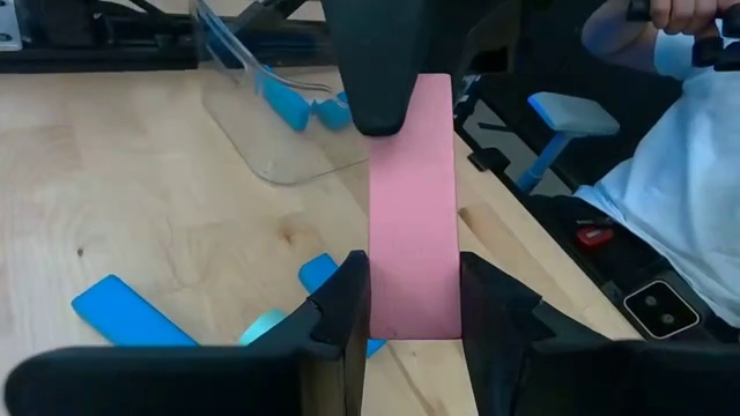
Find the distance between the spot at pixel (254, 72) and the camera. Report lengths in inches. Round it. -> Approximately 10in.
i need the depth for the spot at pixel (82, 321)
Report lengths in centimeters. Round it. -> I'd estimate 21cm.
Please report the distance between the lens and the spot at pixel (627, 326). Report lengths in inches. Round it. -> It's about 14in away.
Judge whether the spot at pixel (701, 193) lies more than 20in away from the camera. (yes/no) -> Yes.
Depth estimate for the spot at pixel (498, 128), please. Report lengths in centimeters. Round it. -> Approximately 223cm.
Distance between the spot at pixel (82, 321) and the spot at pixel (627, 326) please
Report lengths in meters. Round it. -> Roughly 0.42m in a straight line.
